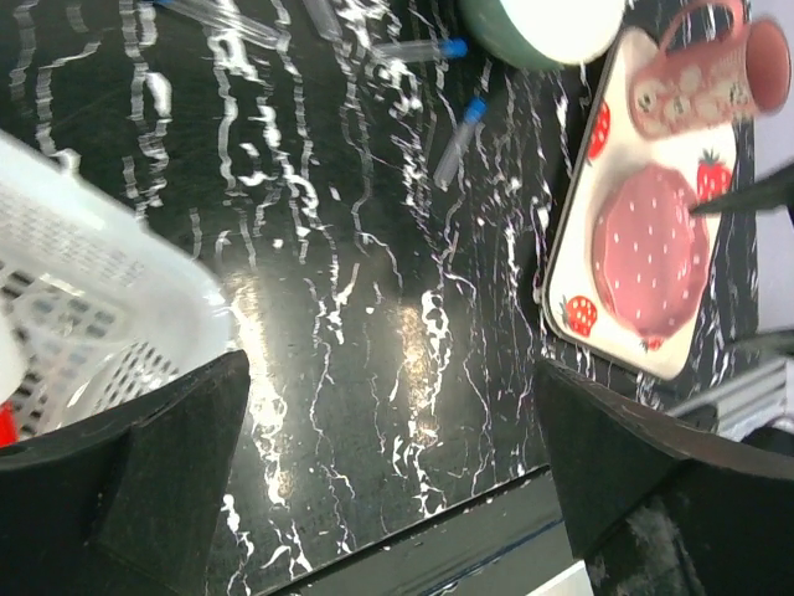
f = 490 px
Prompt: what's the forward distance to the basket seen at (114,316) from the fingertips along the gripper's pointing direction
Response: 10.4cm in the pointing direction.

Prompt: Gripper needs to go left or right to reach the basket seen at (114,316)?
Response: That's left.

